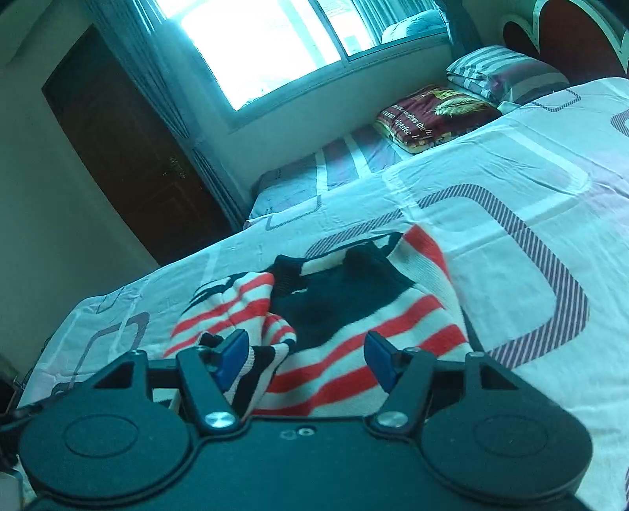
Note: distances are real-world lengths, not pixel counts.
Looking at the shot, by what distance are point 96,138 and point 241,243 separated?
7.014 ft

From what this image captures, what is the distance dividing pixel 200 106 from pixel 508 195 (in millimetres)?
1869

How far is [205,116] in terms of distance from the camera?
64.02 inches

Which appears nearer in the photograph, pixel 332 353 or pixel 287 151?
pixel 332 353

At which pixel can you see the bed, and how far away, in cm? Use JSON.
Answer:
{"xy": [510, 203], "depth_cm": 27.0}

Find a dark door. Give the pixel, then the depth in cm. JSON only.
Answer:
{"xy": [129, 148], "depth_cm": 173.7}

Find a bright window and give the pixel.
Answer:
(259,47)

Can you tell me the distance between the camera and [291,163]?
1.818m

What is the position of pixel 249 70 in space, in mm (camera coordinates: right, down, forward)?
(-405, -1329, 1625)

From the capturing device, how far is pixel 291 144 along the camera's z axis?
5.815 ft

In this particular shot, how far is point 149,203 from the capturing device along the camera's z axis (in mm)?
2019

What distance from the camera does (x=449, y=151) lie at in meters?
0.413

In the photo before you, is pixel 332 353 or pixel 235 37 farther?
pixel 235 37

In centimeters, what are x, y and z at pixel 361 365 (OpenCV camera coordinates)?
(3.6, 6.9, 19.6)

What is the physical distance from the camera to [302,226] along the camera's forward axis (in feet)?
1.481

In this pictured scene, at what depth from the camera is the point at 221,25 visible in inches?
55.37

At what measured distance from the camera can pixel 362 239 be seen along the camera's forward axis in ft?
1.100

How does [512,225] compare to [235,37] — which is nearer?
[512,225]

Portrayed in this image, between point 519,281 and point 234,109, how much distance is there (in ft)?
6.417

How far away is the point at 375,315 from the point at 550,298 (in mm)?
152
